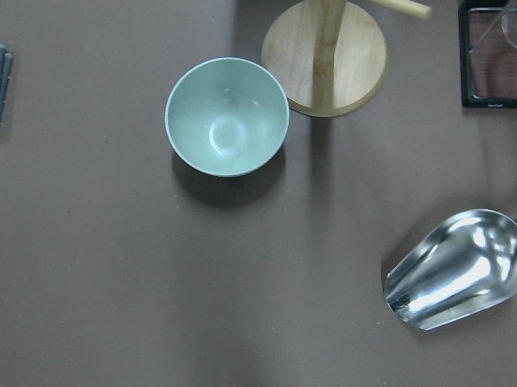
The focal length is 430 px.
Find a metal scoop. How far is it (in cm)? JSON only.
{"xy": [455, 272], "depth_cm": 45.0}
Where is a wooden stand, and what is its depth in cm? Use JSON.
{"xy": [322, 56], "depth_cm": 50.5}
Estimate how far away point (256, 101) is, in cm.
50.1
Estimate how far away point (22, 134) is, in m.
0.541
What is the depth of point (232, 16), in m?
0.546
